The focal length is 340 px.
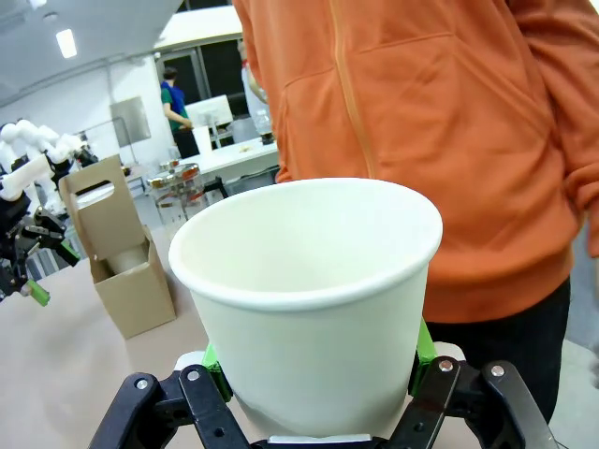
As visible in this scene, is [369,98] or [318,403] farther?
[369,98]

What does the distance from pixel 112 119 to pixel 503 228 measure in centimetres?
638.7

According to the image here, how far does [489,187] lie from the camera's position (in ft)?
0.784

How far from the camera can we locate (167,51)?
5.368m

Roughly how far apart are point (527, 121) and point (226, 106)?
520.3cm

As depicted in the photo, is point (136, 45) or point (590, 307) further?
point (136, 45)

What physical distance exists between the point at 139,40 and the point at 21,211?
5465 mm

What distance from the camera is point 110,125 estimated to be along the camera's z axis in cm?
521.9

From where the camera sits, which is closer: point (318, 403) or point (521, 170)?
point (318, 403)

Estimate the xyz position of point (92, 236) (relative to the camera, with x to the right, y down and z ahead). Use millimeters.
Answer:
(-293, 6, 419)

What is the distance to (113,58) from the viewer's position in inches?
190.56

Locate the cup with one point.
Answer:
(309,282)

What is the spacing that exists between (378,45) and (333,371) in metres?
0.255

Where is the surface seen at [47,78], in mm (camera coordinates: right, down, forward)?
(-4249, -2581, 4155)

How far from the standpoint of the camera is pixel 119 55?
15.772 ft

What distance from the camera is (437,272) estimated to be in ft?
0.956

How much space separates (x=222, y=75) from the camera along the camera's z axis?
604.6cm

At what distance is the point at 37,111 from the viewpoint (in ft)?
14.240
